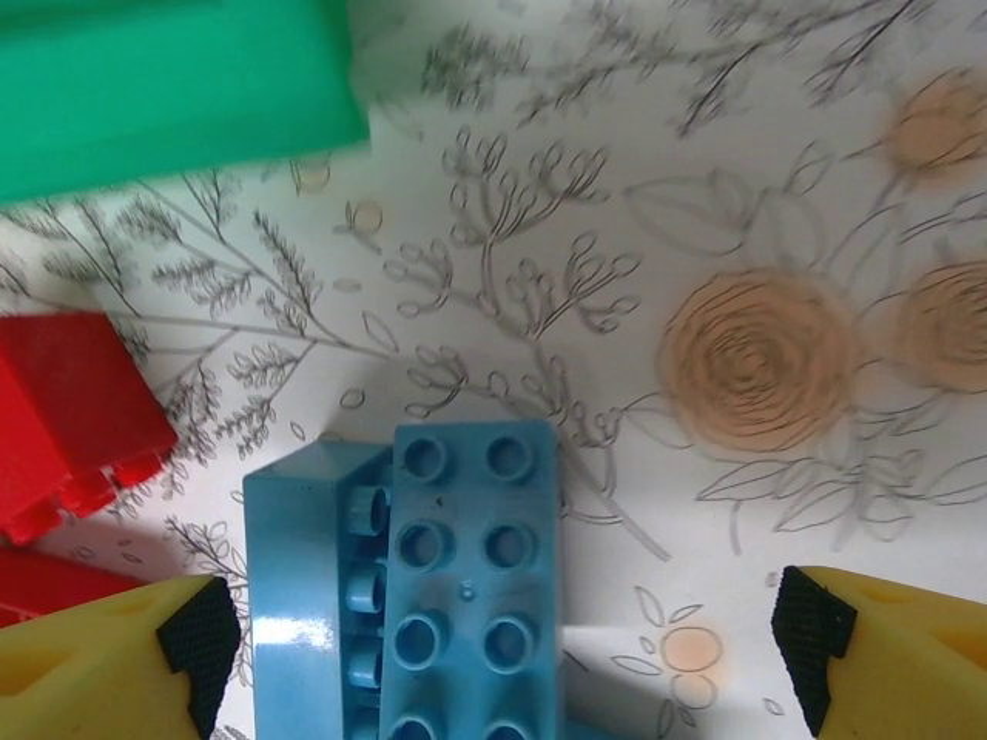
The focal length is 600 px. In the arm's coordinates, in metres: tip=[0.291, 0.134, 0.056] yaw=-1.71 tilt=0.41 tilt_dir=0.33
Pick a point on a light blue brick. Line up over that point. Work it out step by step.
Light blue brick: at (463, 586)
Spot straight below the gripper: (520, 561)
Gap right in the image ≈ -0.010 m
Gap up in the image ≈ -0.005 m
Image right, in the arm's axes = (cos(yaw), sin(yaw)) = (cos(-1.71), sin(-1.71)) = (-0.139, -0.990)
Image up, in the arm's axes = (-sin(yaw), cos(yaw)) = (0.990, -0.139)
Move = gap right * image right + gap up * image up = -0.010 * (-0.139, -0.990) + (-0.005) * (0.990, -0.139) = (-0.004, 0.011) m
Target = tip + move = (0.291, 0.134) + (-0.004, 0.011) = (0.287, 0.145) m
Distance to move = sqrt((-0.004)^2 + 0.011^2) = 0.012 m
Already lined up (within 0.02 m)? 0.012 < 0.02, so yes
